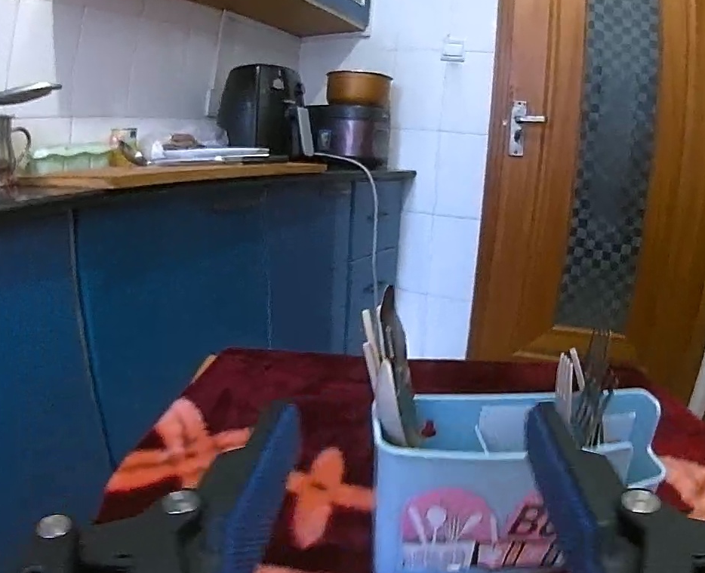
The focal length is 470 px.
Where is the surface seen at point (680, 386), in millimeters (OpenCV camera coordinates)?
(1125, 353, 1301)

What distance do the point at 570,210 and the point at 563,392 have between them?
4.118 feet

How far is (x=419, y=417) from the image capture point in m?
0.279

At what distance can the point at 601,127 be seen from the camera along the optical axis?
124.3 centimetres

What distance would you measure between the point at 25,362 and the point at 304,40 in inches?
63.28

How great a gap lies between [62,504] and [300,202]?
0.812m

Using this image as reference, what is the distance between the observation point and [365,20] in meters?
1.533

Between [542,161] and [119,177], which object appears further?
[542,161]

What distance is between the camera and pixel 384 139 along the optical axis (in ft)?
4.957

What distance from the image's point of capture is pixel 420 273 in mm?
1696

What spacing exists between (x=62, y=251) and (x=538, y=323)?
1378 millimetres

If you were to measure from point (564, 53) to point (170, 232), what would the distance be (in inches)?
48.90

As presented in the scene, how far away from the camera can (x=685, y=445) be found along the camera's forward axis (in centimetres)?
35.9

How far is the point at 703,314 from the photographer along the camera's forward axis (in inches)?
48.35

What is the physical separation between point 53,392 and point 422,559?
59.2 centimetres

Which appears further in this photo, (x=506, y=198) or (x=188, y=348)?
(x=506, y=198)

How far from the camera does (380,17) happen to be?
1.533 metres

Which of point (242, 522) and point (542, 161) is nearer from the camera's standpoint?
point (242, 522)

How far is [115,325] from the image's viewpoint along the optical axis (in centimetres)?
67.4

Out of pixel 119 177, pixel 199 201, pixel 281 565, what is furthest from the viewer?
pixel 199 201

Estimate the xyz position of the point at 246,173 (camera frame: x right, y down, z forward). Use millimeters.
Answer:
(-201, -209, 839)

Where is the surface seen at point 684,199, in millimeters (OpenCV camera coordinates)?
(1038, -282, 1183)

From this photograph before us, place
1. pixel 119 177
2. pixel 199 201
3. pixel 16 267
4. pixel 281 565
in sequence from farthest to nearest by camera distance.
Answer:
1. pixel 199 201
2. pixel 119 177
3. pixel 16 267
4. pixel 281 565
